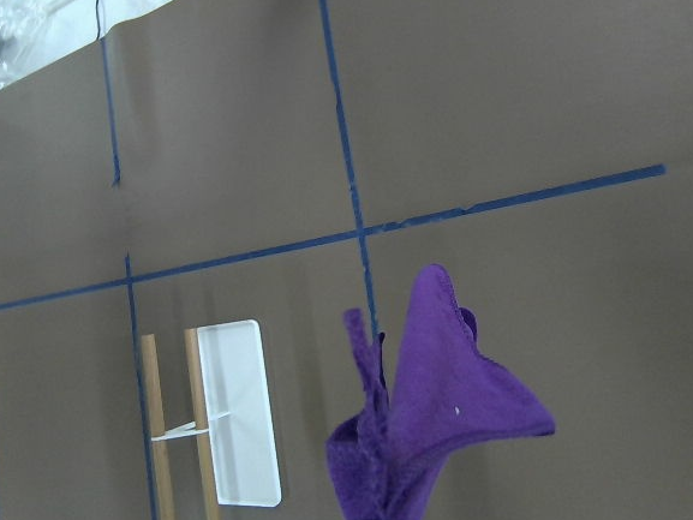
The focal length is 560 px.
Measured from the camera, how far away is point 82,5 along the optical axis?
1.065 metres

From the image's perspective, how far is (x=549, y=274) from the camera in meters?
0.577

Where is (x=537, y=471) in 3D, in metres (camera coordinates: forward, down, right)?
(0.578, 0.218, 0.197)

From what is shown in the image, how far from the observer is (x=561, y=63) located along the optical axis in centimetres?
57.5

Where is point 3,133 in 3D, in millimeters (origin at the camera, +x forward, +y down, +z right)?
(1017, -235, -639)

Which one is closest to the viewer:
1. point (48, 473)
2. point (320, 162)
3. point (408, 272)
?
point (408, 272)

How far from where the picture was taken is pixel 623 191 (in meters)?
0.546

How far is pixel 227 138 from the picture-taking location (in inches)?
30.47

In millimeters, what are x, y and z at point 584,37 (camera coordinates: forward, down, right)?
(564, -225, 241)

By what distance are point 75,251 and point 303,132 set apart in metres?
0.470

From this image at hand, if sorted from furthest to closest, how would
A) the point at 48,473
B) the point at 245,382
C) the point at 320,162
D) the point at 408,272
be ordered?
1. the point at 48,473
2. the point at 245,382
3. the point at 320,162
4. the point at 408,272

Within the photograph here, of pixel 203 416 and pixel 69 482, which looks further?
pixel 69 482

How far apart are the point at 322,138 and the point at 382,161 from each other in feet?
0.298

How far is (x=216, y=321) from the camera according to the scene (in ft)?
2.550

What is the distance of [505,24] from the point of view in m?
0.601

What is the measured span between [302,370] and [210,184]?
0.965 feet

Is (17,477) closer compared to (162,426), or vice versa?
(162,426)

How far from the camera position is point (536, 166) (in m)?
0.584

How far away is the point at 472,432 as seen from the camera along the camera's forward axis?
20.7 cm

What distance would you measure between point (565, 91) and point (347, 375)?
40.0 centimetres

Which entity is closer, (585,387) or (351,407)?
(585,387)

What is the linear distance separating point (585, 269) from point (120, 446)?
0.720 m

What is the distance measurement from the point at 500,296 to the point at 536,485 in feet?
0.649
